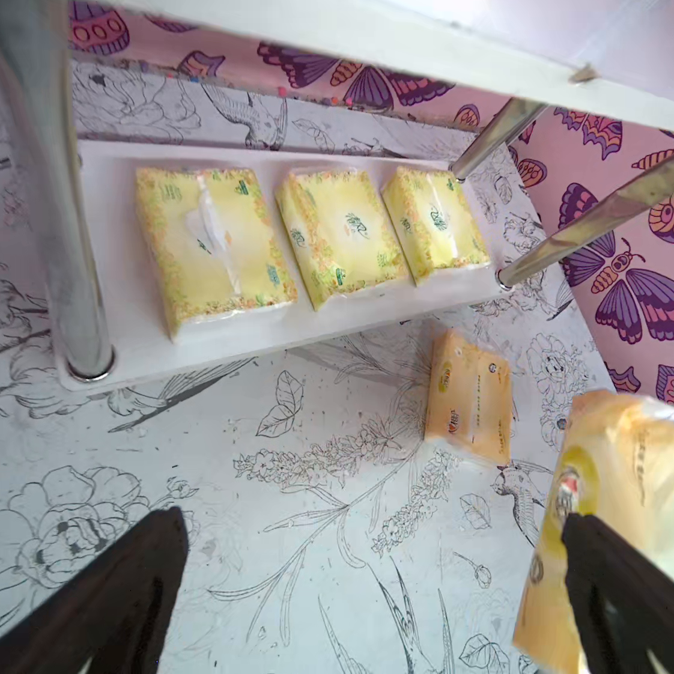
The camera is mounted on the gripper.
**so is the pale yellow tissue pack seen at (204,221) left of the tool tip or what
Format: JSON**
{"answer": true}

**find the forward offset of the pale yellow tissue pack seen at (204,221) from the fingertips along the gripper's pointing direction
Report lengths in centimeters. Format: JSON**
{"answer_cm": 24.1}

